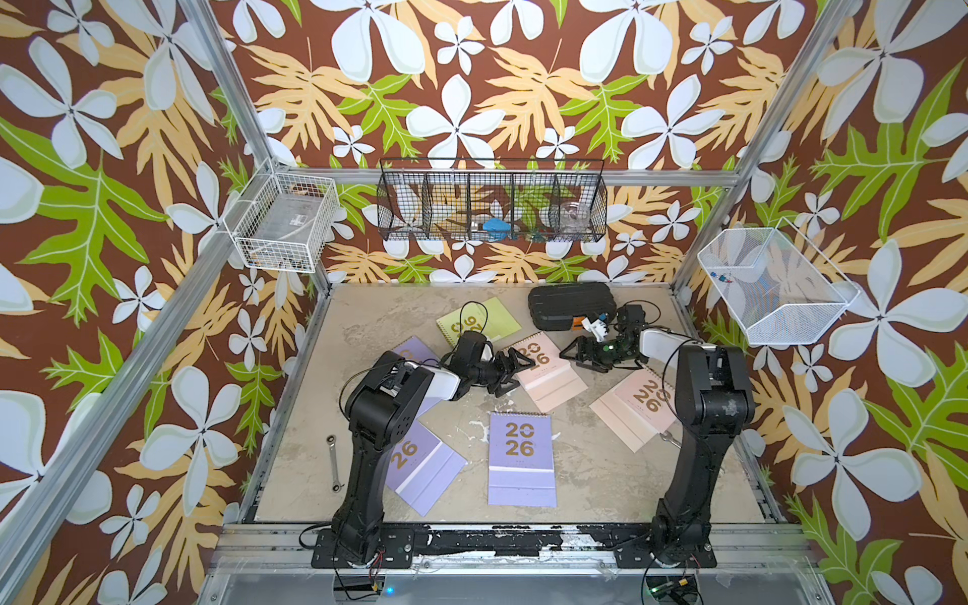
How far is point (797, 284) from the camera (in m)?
0.79
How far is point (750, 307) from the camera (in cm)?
93.7
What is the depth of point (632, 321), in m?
0.88
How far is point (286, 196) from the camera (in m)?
0.95
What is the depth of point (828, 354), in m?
0.71
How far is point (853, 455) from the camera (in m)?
0.66
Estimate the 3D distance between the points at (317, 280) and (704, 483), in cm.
117.1
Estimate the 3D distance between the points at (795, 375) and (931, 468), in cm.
26.8
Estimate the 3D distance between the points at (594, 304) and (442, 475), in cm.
64.6
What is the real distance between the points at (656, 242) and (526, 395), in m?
0.63
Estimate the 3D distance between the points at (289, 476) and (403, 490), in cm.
27.6
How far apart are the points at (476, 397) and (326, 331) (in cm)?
50.5
